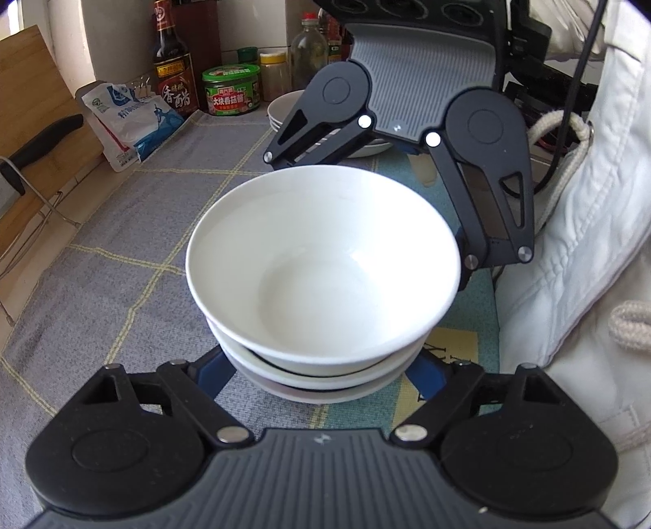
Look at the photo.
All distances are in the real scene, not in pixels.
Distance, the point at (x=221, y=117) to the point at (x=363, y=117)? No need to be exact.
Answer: 40 centimeters
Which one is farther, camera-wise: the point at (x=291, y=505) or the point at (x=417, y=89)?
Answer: the point at (x=417, y=89)
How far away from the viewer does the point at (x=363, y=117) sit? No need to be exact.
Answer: 14 centimeters
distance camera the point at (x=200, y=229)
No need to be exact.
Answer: 12 centimeters
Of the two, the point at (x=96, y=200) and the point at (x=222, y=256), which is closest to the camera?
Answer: the point at (x=222, y=256)
